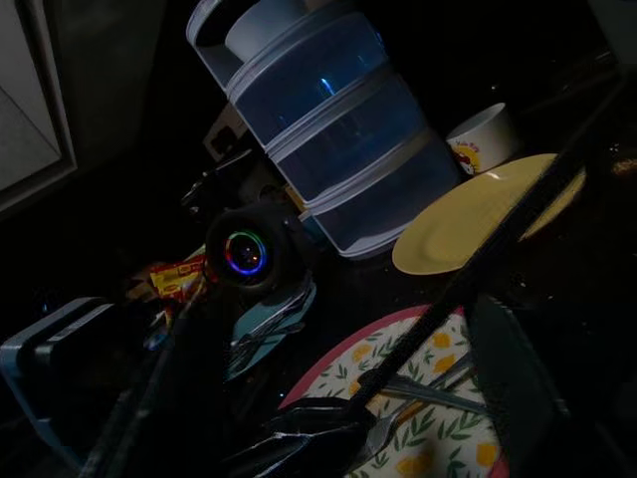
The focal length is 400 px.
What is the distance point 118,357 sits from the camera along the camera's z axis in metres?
0.176

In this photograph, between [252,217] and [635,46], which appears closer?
[635,46]

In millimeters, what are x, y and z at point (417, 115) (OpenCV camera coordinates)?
(139, -160, 554)

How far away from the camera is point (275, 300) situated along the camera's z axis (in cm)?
69.0

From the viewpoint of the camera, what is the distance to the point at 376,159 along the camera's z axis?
1.783ft

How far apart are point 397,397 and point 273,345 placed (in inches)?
10.18

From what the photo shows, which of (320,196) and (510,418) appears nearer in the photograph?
(510,418)

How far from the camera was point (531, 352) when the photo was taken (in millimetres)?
73

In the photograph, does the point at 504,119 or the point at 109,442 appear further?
the point at 504,119

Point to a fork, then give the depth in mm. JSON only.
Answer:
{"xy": [383, 428], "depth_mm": 266}

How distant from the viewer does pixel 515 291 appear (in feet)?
1.092

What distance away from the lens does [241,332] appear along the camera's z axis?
0.658m

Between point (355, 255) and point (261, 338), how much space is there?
0.185 metres

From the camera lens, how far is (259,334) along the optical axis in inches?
23.12

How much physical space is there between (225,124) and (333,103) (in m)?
0.711

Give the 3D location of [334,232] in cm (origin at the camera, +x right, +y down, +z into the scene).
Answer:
(2.8, 0.1, 60.8)

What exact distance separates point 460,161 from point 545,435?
21.27 inches

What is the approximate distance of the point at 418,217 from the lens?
552mm
